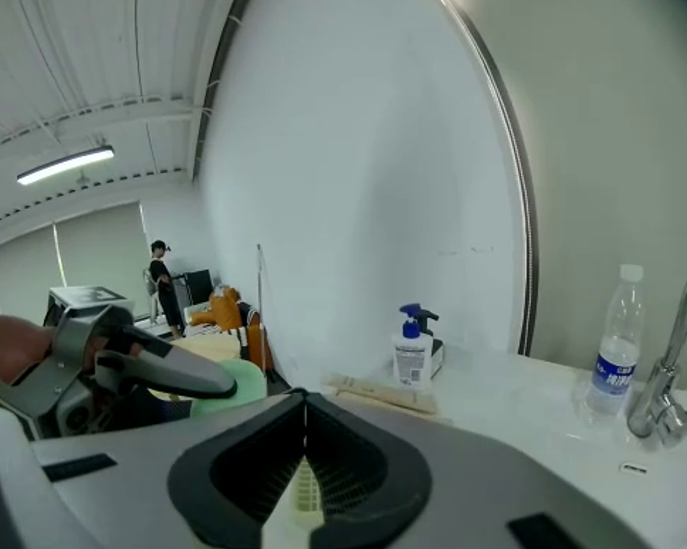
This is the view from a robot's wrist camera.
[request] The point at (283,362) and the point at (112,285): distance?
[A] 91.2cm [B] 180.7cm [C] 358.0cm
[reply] C
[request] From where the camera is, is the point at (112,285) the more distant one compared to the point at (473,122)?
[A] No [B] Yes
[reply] B
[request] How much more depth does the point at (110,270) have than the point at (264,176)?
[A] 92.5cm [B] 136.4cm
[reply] B
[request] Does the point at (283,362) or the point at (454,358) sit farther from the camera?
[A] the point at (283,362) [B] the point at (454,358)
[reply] A
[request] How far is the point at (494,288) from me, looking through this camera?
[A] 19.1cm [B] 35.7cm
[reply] B
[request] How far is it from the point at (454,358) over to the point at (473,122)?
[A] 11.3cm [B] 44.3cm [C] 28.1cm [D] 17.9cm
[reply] B
